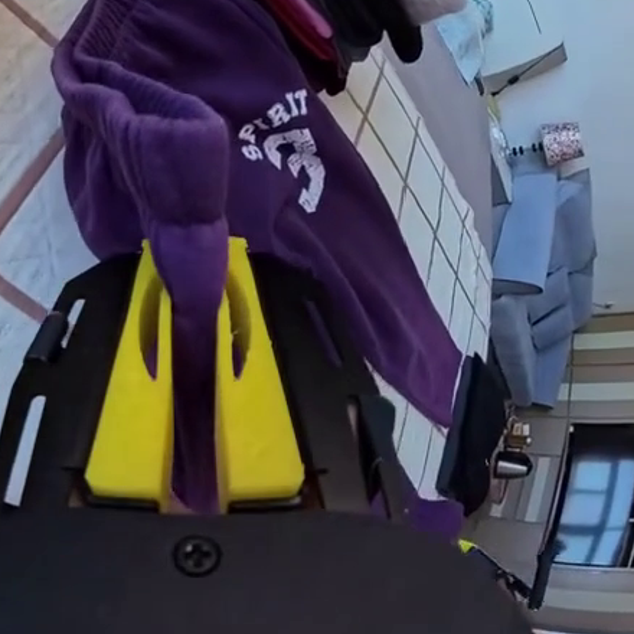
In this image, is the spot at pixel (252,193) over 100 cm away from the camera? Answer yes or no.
No

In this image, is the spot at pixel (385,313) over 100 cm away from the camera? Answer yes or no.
No

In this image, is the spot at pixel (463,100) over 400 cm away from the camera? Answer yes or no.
No

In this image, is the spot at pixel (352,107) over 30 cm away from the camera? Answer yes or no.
Yes

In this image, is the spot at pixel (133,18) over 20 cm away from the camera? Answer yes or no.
Yes

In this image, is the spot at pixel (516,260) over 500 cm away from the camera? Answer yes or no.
No

